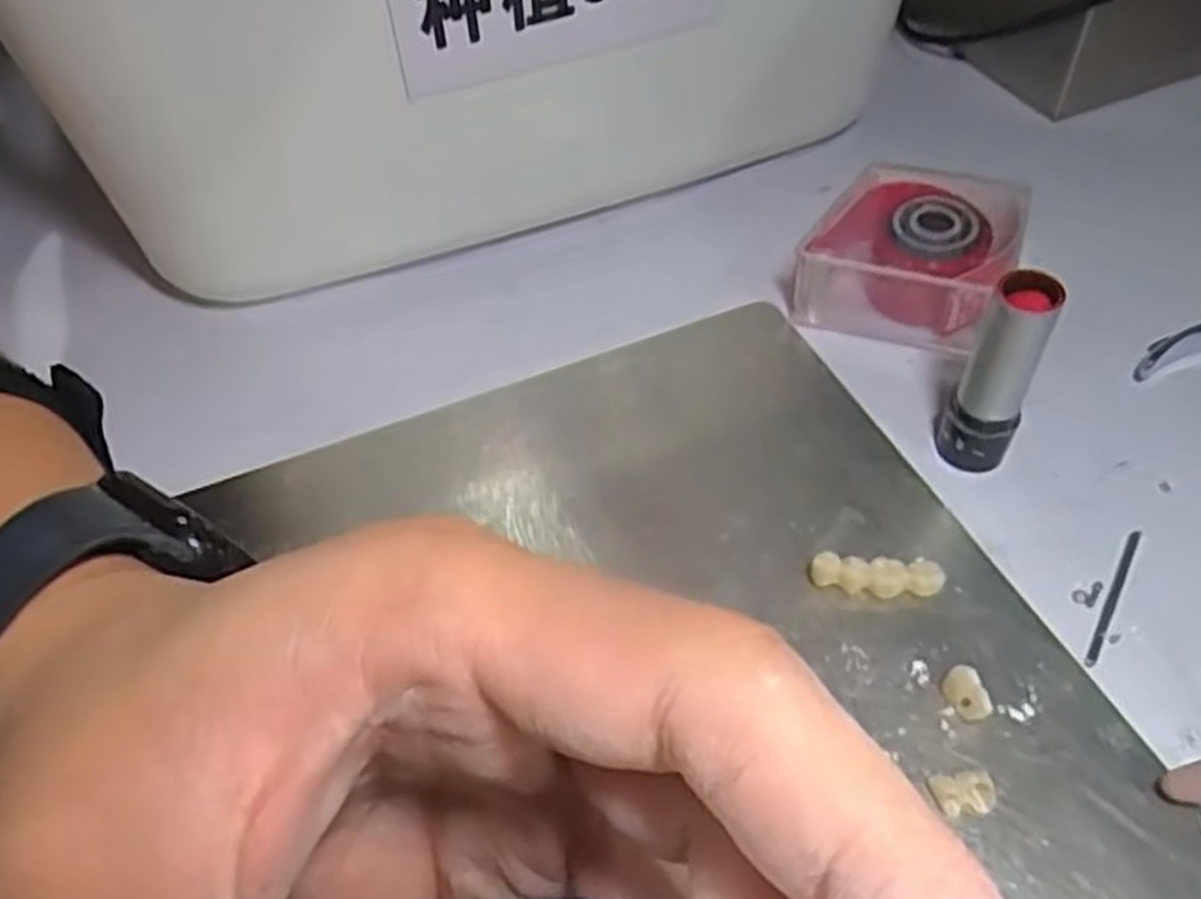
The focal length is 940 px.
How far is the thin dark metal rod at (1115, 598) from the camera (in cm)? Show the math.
Edges: (1137, 529), (1088, 667)
Physical span ≈ 3.7 cm
Apparent span = √((1137 - 1088)² + (667 - 529)²) = 146 px
Depth = focal length × physical span / apparent span = 940 × 3.7 / 146 = 23.8 cm
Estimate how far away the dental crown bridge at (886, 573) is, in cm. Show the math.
Edges: (809, 571), (946, 580)
Physical span ≈ 3.5 cm
Apparent span = √((946 - 809)² + (580 - 571)²) = 137 px
Depth = focal length × physical span / apparent span = 940 × 3.5 / 137 = 24.0 cm
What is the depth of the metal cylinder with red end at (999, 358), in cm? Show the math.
Edges: (1045, 272), (956, 468)
Physical span ≈ 5.7 cm
Apparent span = √((1045 - 956)² + (468 - 272)²) = 215 px
Depth = focal length × physical span / apparent span = 940 × 5.7 / 215 = 24.9 cm
